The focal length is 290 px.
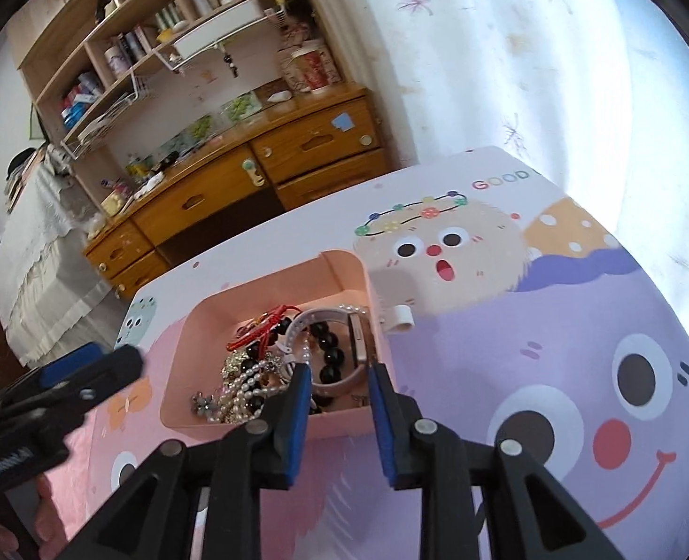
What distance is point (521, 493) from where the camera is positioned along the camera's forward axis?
0.143 ft

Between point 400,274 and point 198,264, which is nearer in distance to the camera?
point 400,274

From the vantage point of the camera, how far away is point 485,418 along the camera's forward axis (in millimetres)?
146

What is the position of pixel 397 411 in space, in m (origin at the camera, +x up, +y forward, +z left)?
(-0.040, 0.082, -0.017)

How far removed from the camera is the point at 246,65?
35.86 inches

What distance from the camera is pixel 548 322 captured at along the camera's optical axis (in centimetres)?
17.0

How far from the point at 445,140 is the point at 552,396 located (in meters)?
0.415

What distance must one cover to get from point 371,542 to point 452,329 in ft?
0.510

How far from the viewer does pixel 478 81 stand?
1.024 feet

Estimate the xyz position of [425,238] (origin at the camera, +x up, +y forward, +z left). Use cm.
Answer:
(4.0, 27.0, -7.8)

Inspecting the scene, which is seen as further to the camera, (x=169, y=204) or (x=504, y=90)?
(x=169, y=204)

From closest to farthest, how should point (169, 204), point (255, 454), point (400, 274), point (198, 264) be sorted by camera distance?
point (255, 454)
point (400, 274)
point (198, 264)
point (169, 204)

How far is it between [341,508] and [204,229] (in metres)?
0.919

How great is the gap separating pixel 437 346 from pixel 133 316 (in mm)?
457

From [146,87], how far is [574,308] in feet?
4.423

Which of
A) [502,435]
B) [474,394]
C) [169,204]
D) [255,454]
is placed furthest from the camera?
[169,204]

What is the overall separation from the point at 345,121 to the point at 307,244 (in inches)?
20.79

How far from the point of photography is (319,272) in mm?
238

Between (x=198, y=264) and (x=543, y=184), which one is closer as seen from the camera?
(x=543, y=184)

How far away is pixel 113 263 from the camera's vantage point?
2.799 feet

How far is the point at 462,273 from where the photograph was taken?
0.228 m

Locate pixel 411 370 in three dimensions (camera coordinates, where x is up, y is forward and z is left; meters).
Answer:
(-0.062, 0.187, -0.046)

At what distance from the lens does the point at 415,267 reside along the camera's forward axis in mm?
249
